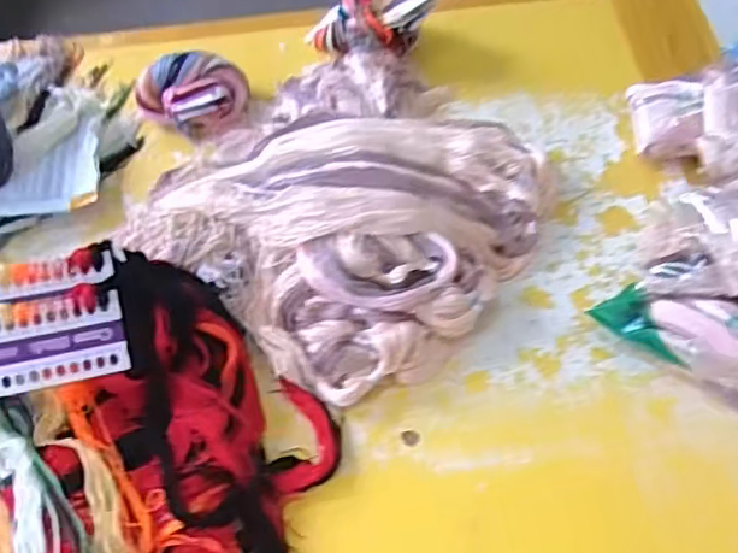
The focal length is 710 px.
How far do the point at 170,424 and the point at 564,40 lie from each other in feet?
3.23

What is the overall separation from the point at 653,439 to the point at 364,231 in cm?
38.1

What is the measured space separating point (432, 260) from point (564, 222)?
0.21 meters

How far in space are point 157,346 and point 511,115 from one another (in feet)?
2.11

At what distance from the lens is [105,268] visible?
2.478ft

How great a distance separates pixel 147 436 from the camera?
72.6 centimetres

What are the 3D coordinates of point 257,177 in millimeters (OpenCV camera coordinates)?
(-149, -131, 948)

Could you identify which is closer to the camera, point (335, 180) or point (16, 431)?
point (16, 431)

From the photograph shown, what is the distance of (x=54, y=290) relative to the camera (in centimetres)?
74.1

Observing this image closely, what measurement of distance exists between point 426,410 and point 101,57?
987mm

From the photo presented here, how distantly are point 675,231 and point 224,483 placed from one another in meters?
0.55

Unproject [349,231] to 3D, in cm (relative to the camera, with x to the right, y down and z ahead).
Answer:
(-2.3, -5.2, 83.3)

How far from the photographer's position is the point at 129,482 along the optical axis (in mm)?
694

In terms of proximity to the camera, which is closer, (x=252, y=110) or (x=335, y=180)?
(x=335, y=180)

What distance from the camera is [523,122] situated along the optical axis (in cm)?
107.6

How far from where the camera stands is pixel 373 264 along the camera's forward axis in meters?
0.81

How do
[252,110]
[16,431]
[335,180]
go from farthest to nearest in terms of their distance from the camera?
[252,110]
[335,180]
[16,431]

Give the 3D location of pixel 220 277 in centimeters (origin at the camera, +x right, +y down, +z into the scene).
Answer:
(-17.8, 0.1, 85.5)

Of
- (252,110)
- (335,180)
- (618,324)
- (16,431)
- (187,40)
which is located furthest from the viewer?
(187,40)

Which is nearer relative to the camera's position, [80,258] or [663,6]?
[80,258]

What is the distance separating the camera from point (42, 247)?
1007mm

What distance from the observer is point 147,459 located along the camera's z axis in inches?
27.99

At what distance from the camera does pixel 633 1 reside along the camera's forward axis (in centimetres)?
122.4
